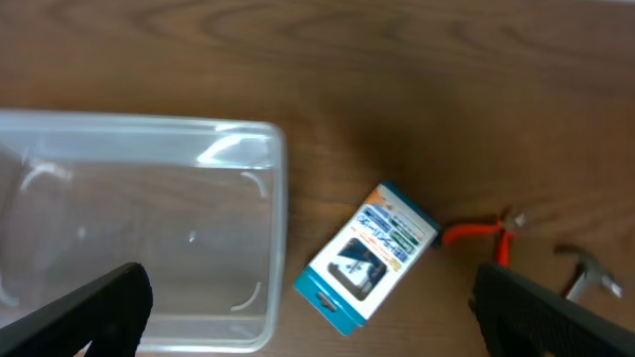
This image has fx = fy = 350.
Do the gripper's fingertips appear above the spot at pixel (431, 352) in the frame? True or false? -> true
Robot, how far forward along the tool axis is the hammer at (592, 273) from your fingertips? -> around 214 millimetres
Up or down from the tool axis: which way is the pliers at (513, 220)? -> down
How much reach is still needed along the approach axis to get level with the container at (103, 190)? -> around 263 millimetres
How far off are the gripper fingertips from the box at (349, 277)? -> around 264 millimetres
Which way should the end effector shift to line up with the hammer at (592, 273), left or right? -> right
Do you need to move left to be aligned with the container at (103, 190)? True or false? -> true
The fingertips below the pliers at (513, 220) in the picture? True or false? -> true
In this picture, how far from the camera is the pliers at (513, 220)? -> around 385 millimetres
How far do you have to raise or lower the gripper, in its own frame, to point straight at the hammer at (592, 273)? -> down 186 millimetres
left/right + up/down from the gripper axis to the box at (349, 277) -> right 42 millimetres, down 174 millimetres
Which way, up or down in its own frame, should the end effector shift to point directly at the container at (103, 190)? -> down
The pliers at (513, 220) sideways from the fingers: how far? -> right 231 millimetres
